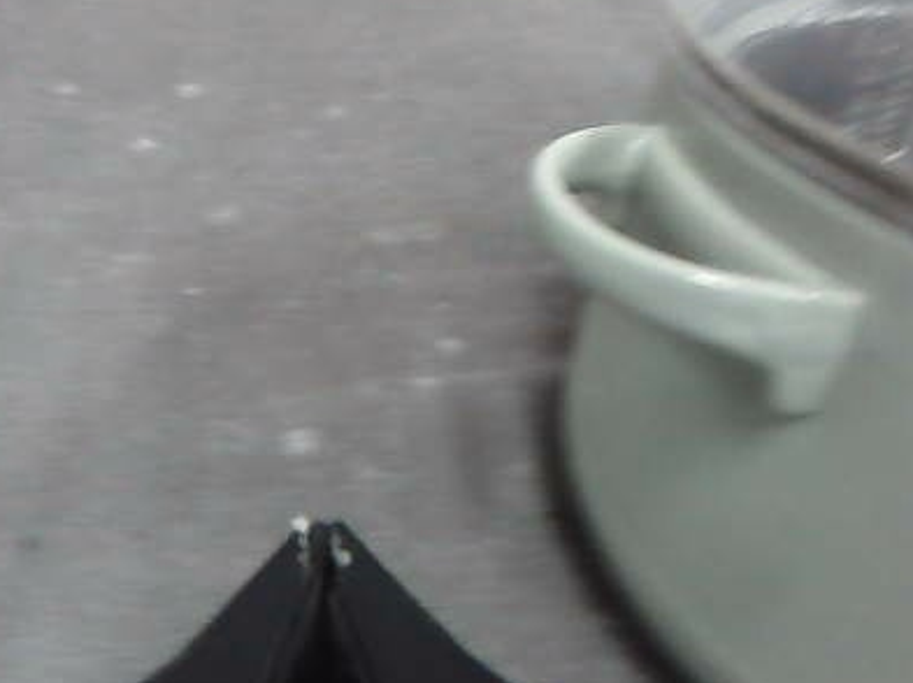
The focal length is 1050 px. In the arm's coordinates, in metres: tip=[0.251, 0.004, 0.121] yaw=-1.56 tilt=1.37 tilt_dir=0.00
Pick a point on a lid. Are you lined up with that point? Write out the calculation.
Lid: pixel (886, 36)
Going straight down, the gripper lands: below the picture
Gap right in the picture ~ 0.159 m
Gap up in the picture ~ 0.203 m
Picture right, in the arm's axes = (cos(yaw), sin(yaw)) = (cos(-1.56), sin(-1.56)) = (0.011, -1.000)
Picture up, in the arm's axes = (-sin(yaw), cos(yaw)) = (1.000, 0.011)
Move = gap right * picture right + gap up * picture up = 0.159 * (0.011, -1.000) + 0.203 * (1.000, 0.011) = (0.205, -0.157) m
Goal = tip + move = (0.251, 0.004) + (0.205, -0.157) = (0.456, -0.153) m
Distance to move = sqrt(0.205**2 + (-0.157)**2) = 0.258 m
Lined up (within 0.02 m)? 0.258 >= 0.02, so no
